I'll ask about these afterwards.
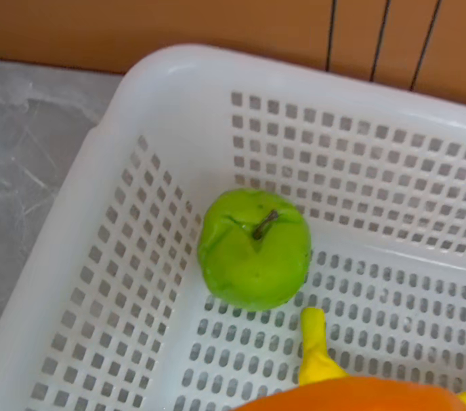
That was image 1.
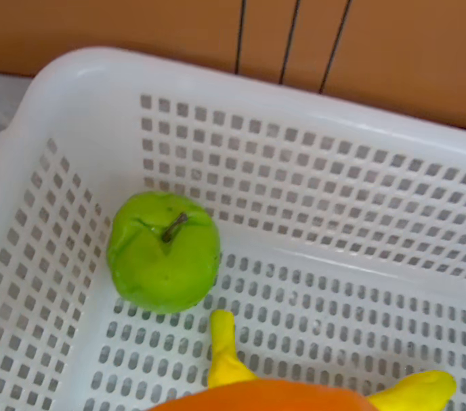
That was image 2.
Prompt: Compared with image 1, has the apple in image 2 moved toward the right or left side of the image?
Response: Left

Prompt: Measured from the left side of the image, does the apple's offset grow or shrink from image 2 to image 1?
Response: Grow

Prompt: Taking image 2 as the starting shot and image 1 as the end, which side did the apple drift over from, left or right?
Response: Left

